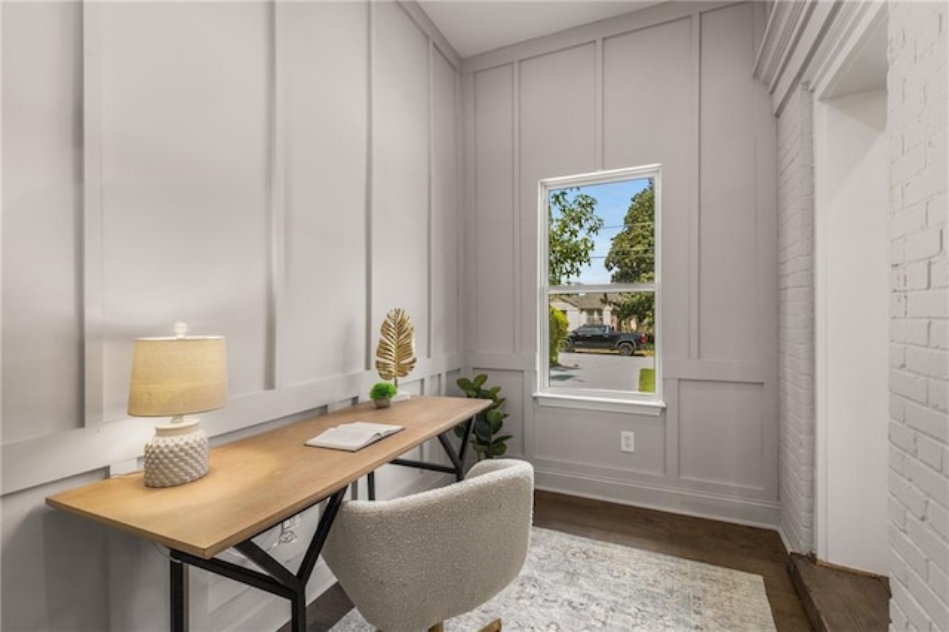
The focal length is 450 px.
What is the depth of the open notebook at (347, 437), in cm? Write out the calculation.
Opposite edges: (304, 443), (403, 428)
Real size ≈ 34.1 cm
Apparent size = sqrt((403 - 304)^2 + (443 - 428)^2) = 100 px
Distance from the camera = focal length * real size / apparent size = 450 * 34.1 / 100 = 153.4 cm
